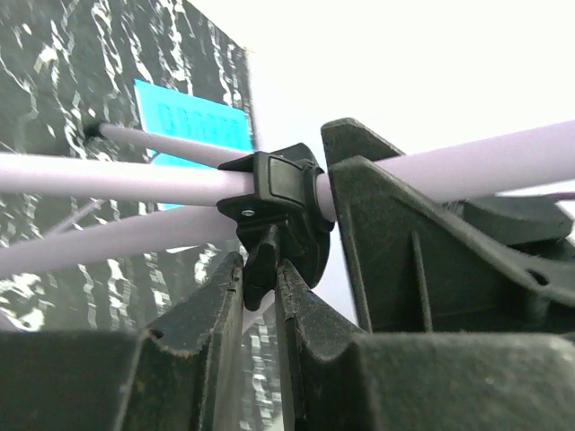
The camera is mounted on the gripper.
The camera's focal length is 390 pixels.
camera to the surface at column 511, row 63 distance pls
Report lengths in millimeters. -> 678
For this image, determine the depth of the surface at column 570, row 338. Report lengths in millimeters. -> 141
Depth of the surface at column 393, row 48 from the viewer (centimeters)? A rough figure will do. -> 75
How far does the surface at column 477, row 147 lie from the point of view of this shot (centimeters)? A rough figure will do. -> 13
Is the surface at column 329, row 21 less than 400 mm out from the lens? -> no
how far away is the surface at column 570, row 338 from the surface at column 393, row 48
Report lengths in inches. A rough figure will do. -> 28
